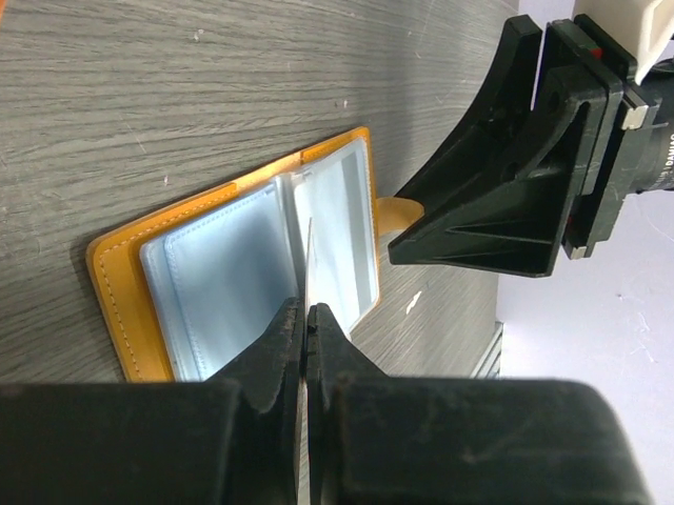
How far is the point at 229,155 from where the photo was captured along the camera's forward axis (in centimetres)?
15.9

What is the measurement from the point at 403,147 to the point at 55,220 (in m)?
0.218

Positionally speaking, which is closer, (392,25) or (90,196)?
(90,196)

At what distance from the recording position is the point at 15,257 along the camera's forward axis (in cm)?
10.3

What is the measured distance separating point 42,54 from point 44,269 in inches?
2.05

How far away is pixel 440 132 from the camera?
340 millimetres

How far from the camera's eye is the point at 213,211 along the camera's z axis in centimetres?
14.4

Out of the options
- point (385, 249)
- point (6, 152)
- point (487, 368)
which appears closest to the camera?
point (6, 152)

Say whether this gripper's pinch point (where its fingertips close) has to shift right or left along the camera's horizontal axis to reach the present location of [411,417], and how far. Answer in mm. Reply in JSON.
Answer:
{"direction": "right", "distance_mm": 17}

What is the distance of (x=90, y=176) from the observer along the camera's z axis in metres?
0.117

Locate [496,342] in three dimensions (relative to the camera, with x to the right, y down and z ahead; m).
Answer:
(0.212, 0.120, 0.618)

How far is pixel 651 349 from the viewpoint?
0.554 metres

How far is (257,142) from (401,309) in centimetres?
18.3

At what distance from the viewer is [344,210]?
0.203m

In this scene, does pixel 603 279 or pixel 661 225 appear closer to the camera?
pixel 661 225

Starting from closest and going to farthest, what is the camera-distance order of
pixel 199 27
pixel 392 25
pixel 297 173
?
pixel 199 27 → pixel 297 173 → pixel 392 25

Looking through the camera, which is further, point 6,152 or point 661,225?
point 661,225

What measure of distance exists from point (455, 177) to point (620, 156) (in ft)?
0.261

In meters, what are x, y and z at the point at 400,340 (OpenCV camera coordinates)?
(0.045, 0.062, 0.325)

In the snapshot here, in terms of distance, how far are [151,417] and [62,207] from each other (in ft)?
0.331

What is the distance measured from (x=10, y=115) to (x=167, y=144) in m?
0.044

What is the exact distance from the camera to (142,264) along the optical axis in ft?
0.418

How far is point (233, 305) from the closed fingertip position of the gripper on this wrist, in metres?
0.026

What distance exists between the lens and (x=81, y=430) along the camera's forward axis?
3.1 centimetres

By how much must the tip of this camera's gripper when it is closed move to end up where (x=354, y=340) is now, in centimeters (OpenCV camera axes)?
(2.1, 3.2, 11.3)

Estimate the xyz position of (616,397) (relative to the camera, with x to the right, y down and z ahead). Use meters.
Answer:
(0.353, 0.183, 0.591)

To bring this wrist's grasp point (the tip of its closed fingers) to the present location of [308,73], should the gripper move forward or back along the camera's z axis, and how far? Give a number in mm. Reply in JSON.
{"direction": "forward", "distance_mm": 44}
